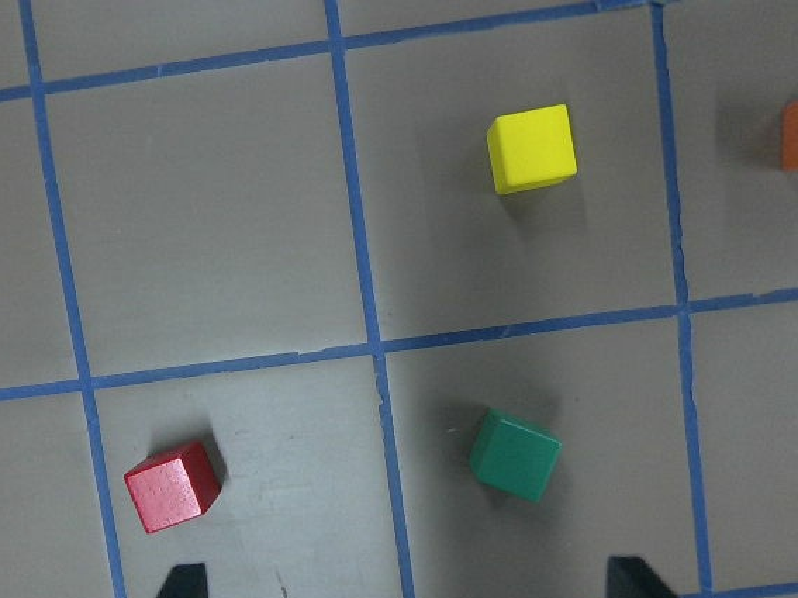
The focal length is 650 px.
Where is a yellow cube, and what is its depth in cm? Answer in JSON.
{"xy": [531, 141], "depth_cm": 45.3}
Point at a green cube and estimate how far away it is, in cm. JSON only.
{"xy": [514, 456], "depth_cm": 47.1}
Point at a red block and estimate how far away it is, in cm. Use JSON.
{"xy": [173, 486], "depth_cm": 48.6}
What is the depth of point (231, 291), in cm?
52.0
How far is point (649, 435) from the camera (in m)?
0.517
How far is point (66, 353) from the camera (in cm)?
53.0
